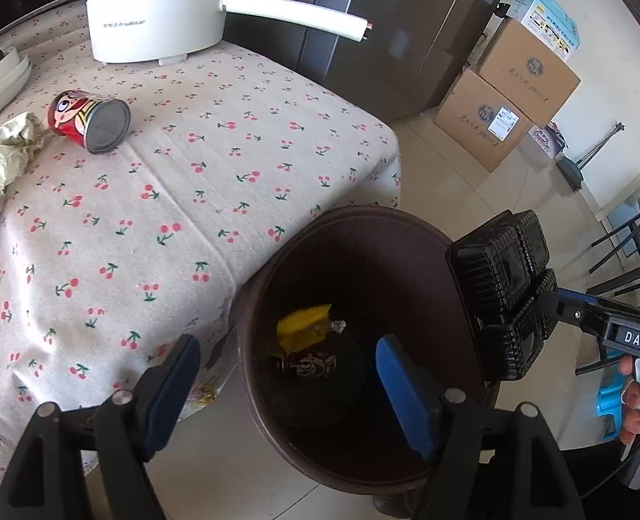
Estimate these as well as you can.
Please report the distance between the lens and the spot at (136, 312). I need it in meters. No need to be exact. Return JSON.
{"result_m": 0.13}
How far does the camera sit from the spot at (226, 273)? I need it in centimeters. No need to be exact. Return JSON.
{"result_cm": 17}
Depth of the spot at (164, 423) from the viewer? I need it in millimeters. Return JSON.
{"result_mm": 65}
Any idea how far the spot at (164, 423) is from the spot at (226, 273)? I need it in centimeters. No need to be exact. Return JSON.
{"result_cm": 11}
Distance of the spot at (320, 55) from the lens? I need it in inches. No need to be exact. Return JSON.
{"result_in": 16}
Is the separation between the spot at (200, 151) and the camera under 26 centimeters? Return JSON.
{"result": true}
